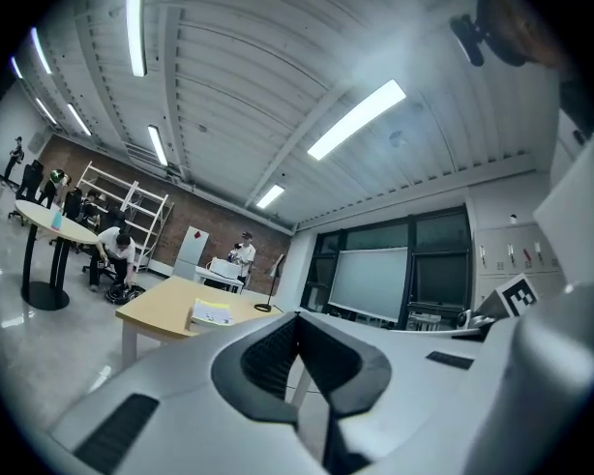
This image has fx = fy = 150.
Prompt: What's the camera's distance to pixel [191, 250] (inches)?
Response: 118.9 inches

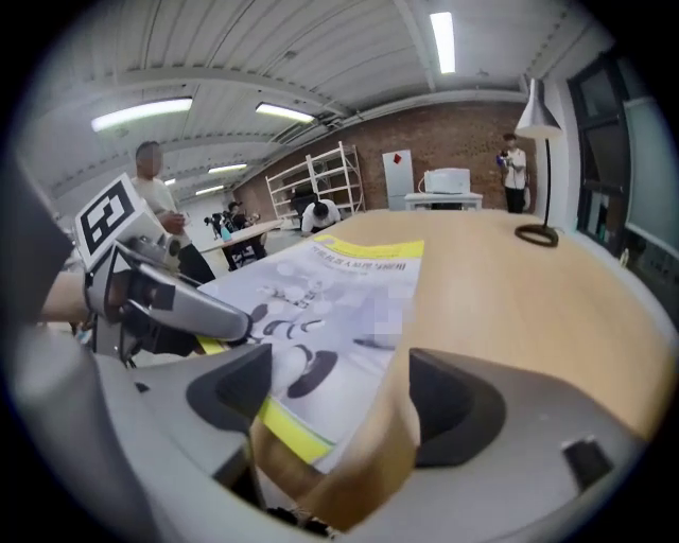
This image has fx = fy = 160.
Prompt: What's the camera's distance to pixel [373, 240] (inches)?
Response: 18.8 inches

